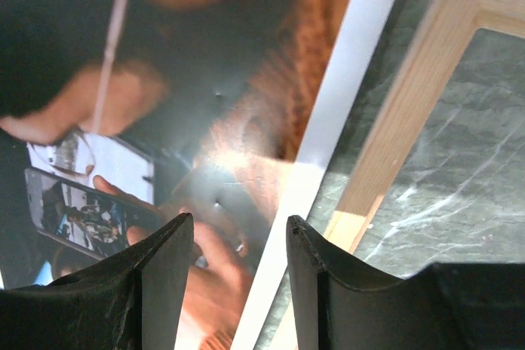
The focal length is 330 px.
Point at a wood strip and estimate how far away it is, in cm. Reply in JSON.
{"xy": [446, 29], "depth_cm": 13.0}
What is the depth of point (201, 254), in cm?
22.9
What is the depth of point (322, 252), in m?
0.10
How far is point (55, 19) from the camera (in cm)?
19.3
